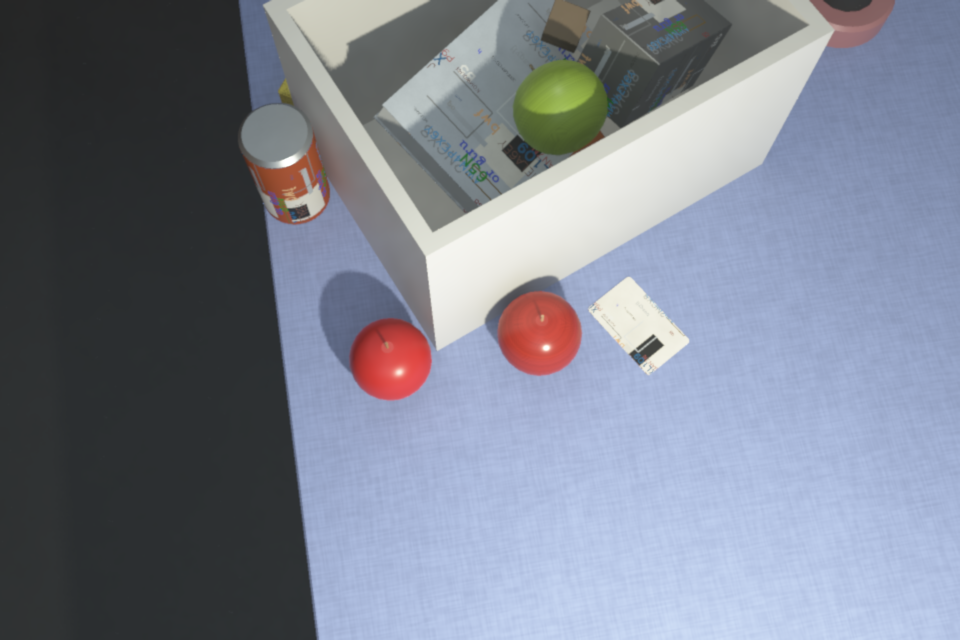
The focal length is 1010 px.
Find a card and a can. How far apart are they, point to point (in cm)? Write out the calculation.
Card: at (638, 325), depth ≈ 95.8 cm
Can: at (285, 162), depth ≈ 88.2 cm
Offset across the image ≈ 34.9 cm
Depth offset = 95.8 - 88.2 = 7.6 cm
Straight-line distance = √(offset across the image² + depth offset²) = √(34.9² + 7.6²) = 35.7 cm
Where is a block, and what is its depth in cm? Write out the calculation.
Position in the image: (565, 25)
Edges: (548, 19), (582, 32)
Apparent size = √((582 - 548)² + (32 - 19)²) = 36 px
Real size ≈ 3.1 cm
Depth = focal length · real size / apparent size = 1010 · 3.1 / 36 = 87.0 cm
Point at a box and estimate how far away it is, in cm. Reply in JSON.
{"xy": [651, 52], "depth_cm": 83.0}
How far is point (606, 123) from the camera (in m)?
1.03
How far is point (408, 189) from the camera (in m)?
1.00
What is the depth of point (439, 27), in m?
0.96
